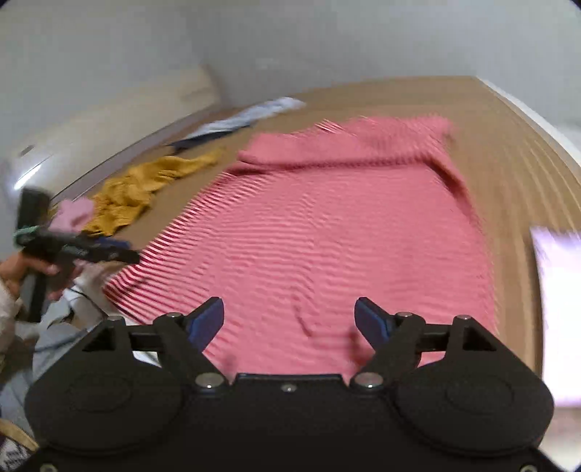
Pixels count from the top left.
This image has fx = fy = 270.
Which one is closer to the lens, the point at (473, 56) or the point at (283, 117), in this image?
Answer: the point at (283, 117)
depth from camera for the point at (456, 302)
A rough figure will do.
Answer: 148 mm
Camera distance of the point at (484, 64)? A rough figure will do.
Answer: 1070 mm
